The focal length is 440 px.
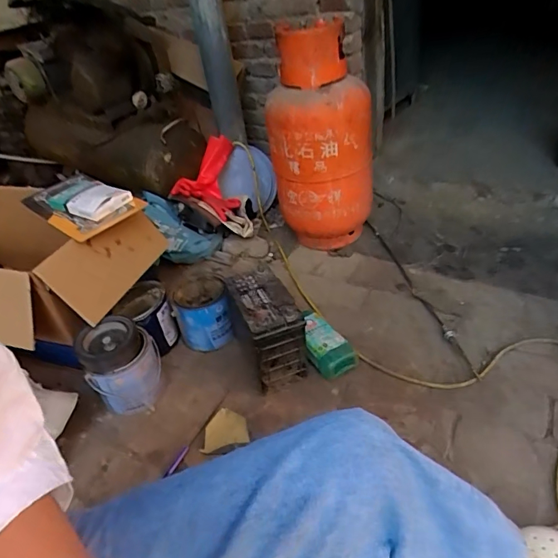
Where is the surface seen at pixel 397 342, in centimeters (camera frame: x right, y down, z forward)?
(31.0, 16.6, 116.3)

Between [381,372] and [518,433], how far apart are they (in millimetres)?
313

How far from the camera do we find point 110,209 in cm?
114.7

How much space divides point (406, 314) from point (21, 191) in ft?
4.124

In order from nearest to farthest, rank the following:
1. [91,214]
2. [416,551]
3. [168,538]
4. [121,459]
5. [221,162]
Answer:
[168,538]
[416,551]
[121,459]
[91,214]
[221,162]

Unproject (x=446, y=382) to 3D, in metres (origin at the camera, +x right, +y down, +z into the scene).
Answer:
(0.392, 0.242, 1.035)

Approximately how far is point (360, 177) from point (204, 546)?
45.02 inches

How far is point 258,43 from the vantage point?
183.1cm

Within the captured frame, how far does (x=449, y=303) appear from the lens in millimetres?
1268

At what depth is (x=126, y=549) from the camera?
0.388 meters

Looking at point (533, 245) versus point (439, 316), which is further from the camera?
point (533, 245)

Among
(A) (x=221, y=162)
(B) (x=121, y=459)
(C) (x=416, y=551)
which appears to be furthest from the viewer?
(A) (x=221, y=162)

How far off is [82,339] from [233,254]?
26.62 inches

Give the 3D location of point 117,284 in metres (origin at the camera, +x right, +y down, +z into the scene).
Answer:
(-0.421, 0.014, 1.158)

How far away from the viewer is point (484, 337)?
1117mm

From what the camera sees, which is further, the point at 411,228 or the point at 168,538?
the point at 411,228

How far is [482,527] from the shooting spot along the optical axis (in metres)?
0.535

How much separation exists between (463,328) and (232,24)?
1.572 metres

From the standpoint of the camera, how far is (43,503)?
294 mm

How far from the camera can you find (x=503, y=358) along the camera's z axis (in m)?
1.059

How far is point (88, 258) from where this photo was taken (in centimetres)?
110.9

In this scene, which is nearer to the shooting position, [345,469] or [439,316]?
[345,469]

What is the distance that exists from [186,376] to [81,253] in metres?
0.408
